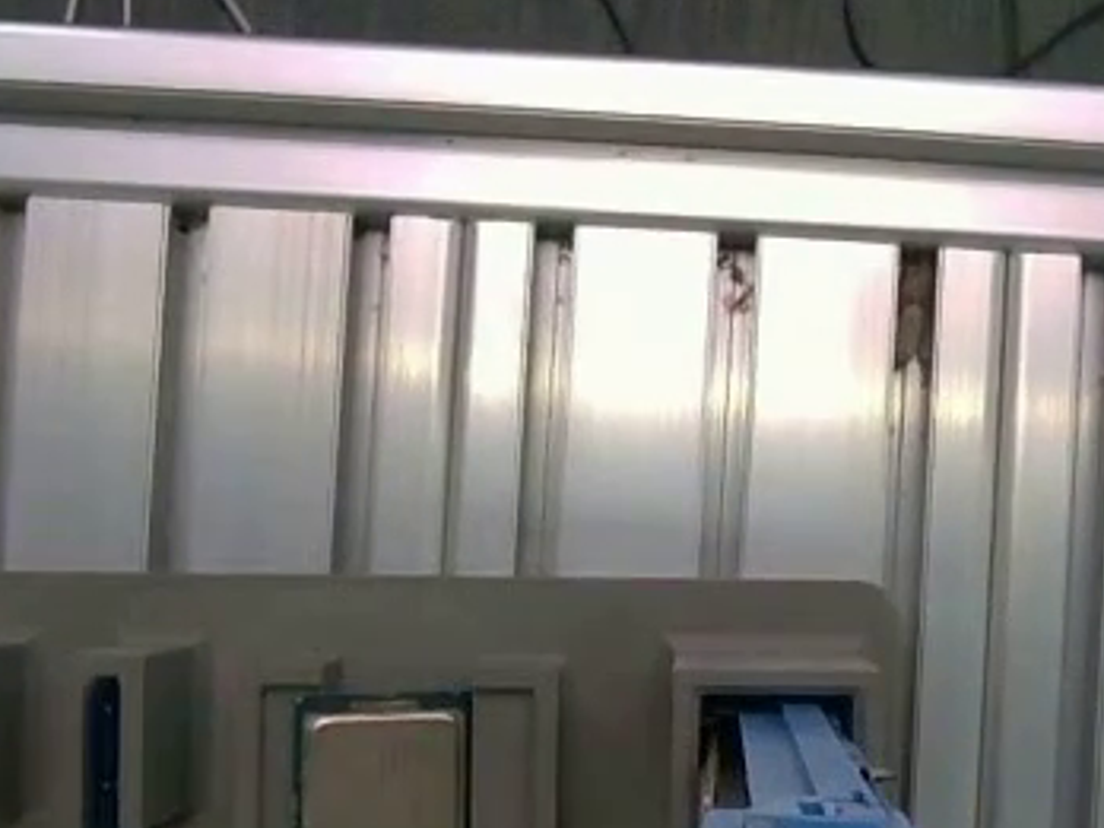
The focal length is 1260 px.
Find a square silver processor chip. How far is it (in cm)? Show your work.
Location: (385, 762)
Opposite edges: (299, 785), (464, 785)
Size in the image = 464 - 299 = 165 px
True size ≈ 3.2 cm
Distance from the camera = focal length · true size / size in the image = 1260 · 3.2 / 165 = 24.4 cm
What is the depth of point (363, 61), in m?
0.274
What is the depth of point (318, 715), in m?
0.253
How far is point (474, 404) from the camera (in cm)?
27.4
